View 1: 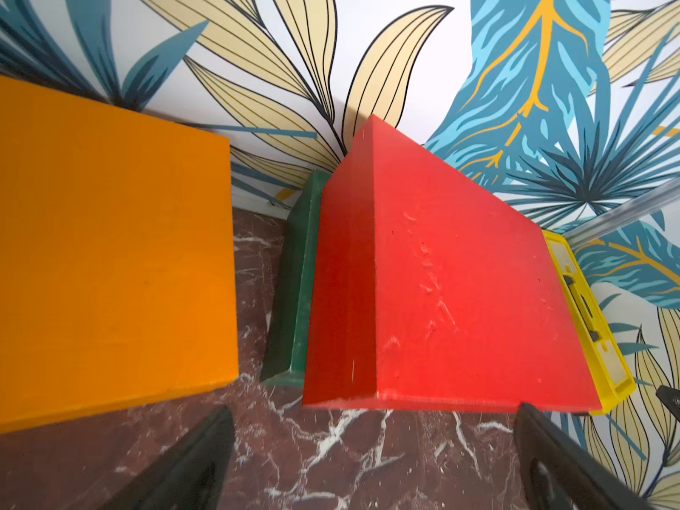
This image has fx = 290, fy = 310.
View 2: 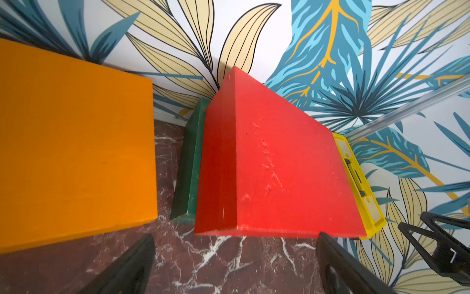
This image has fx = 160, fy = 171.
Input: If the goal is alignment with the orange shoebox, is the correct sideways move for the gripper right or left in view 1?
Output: left
